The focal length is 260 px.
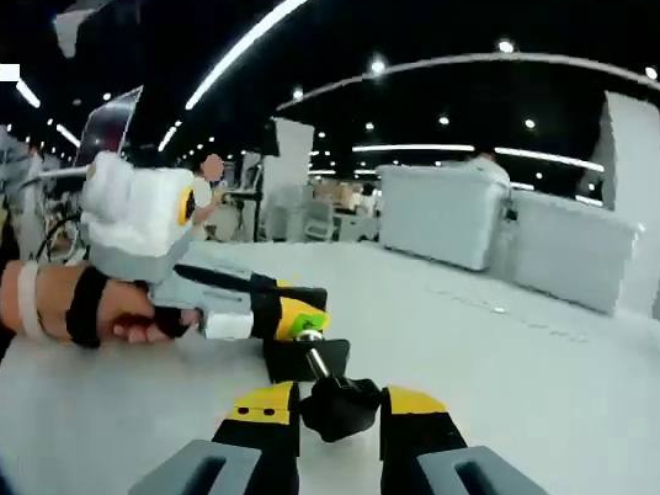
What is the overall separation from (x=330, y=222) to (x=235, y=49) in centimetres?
249.6

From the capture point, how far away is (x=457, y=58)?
2068mm

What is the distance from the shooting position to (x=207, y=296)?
150 mm

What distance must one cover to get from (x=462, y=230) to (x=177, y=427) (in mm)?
749

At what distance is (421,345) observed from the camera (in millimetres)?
234

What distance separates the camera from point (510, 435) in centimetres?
10.5

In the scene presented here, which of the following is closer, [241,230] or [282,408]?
[282,408]

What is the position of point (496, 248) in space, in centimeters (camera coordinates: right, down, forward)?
(51.4, -0.4, 68.7)

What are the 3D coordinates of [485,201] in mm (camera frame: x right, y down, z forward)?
(417, -130, 605)

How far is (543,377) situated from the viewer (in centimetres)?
16.5

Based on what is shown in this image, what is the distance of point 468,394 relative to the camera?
0.155 metres

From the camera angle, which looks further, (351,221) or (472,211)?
(351,221)

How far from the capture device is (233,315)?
14.8 cm

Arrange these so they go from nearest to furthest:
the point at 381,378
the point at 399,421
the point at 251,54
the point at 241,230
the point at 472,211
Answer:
1. the point at 399,421
2. the point at 381,378
3. the point at 472,211
4. the point at 241,230
5. the point at 251,54

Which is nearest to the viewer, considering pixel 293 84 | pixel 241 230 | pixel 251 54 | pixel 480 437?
pixel 480 437

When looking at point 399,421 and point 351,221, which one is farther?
point 351,221

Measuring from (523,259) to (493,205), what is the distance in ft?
0.563

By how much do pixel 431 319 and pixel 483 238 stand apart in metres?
0.460

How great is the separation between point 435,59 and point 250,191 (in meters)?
2.546

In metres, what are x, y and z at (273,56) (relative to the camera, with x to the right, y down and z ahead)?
(-0.802, -2.644, 2.815)

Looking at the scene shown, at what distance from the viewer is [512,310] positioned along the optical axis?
0.355 m

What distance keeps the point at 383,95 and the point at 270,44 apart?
201.2cm

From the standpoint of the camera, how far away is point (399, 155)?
186.22 inches
